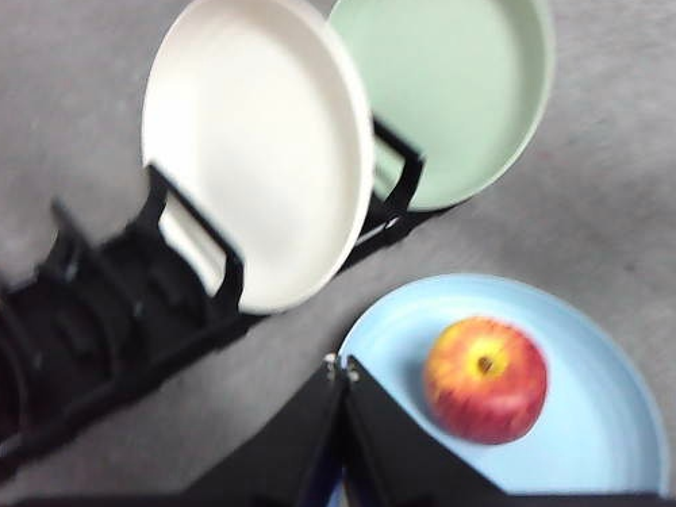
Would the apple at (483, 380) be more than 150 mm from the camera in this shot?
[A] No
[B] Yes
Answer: [B] Yes
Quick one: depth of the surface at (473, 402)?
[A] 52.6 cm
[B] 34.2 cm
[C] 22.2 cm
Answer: [B] 34.2 cm
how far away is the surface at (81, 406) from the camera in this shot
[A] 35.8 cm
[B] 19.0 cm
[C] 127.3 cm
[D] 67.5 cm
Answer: [A] 35.8 cm
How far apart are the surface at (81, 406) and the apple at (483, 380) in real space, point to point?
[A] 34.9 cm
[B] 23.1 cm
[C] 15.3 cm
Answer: [B] 23.1 cm
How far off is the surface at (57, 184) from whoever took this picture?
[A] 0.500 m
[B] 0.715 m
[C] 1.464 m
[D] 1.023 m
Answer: [A] 0.500 m
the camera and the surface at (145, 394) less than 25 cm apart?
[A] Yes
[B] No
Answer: [B] No
